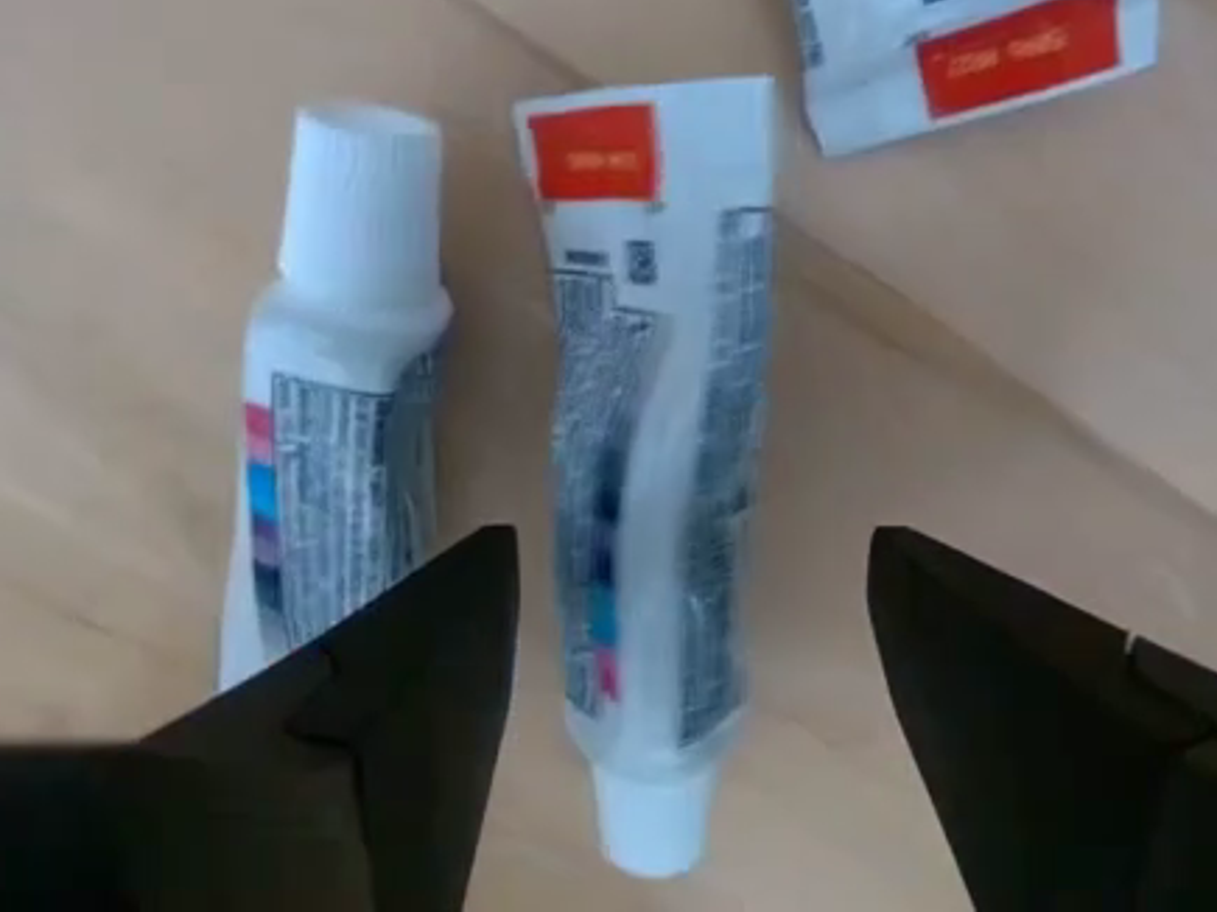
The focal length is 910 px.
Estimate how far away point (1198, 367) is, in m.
0.118
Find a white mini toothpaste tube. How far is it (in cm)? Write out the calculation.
Position in the image: (351, 314)
Edges: (244, 392), (430, 407)
Apparent span = sqrt((430 - 244)**2 + (407 - 392)**2) = 187 px
Actual span ~ 2.1 cm
Distance = focal length * actual span / apparent span = 910 * 2.1 / 187 = 10.2 cm
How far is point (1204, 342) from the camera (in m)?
0.117
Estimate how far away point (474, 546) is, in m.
0.098
